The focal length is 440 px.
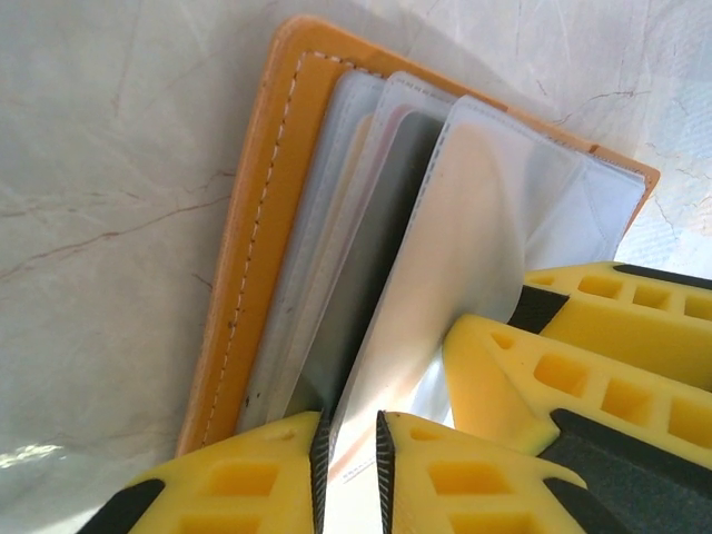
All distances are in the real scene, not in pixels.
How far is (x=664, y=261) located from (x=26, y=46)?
32.4 cm

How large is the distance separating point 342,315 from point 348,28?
50mm

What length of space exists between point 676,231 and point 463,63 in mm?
241

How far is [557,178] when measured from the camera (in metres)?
0.114

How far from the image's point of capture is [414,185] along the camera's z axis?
8.2cm

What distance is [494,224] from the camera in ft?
0.331

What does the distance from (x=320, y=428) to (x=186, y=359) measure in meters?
0.027

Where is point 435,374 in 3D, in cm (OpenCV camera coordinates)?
(2.4, 2.9, 12.0)

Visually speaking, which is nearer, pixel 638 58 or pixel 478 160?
pixel 478 160

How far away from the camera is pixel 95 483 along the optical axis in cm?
7.8

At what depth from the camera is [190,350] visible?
0.252ft

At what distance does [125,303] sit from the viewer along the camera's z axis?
0.065m

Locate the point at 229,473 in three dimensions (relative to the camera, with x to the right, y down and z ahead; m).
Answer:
(-0.019, 0.033, 0.069)

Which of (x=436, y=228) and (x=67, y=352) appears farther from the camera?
(x=436, y=228)

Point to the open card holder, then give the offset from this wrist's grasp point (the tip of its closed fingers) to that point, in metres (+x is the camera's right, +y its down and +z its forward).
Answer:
(267, 167), offset (-0.012, -0.050, -0.031)

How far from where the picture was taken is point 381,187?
7.6 cm

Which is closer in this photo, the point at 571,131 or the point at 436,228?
the point at 436,228

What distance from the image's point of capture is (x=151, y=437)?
81 millimetres
